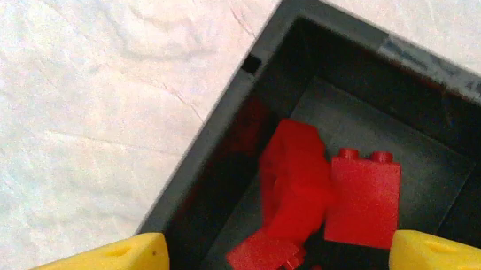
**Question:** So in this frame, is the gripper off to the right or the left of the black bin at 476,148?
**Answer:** Left

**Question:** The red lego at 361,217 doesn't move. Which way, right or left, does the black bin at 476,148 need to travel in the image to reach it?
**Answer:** Left

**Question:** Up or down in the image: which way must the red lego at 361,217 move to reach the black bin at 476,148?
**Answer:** Up

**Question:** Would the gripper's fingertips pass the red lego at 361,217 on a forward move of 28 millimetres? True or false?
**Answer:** False

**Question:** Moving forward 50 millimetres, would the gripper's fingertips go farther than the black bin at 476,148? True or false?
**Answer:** False

